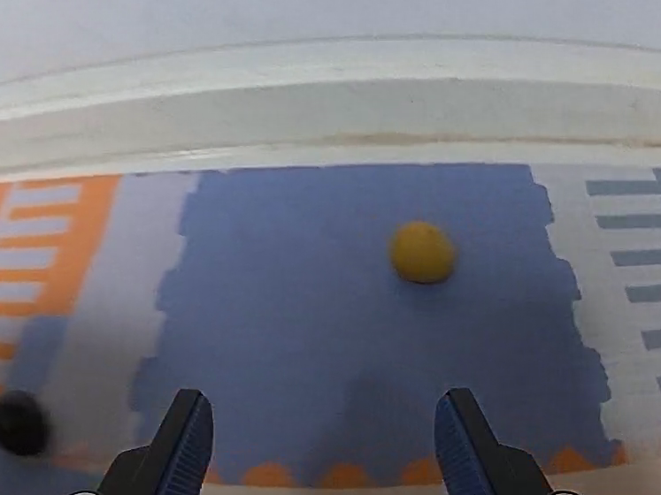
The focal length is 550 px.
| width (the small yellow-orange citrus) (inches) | 1.2 |
